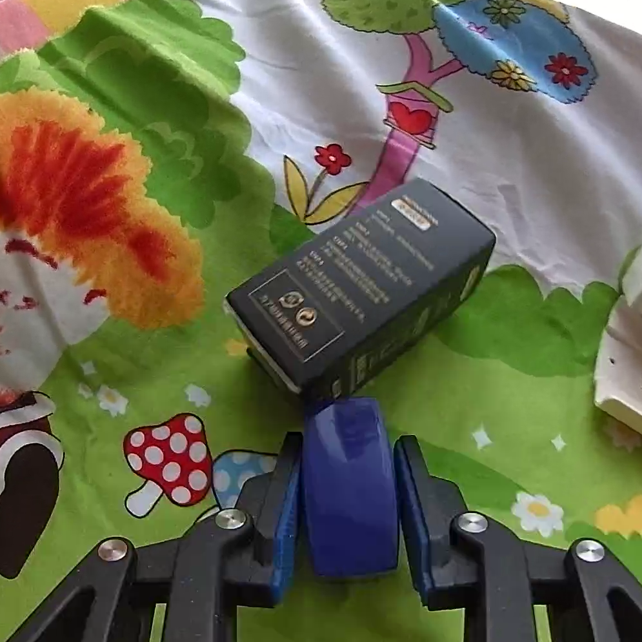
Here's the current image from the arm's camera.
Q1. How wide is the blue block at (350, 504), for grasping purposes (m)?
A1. 0.023 m.

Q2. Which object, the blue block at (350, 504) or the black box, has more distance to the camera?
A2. The black box.

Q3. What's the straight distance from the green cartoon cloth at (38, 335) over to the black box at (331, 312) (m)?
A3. 0.103 m.

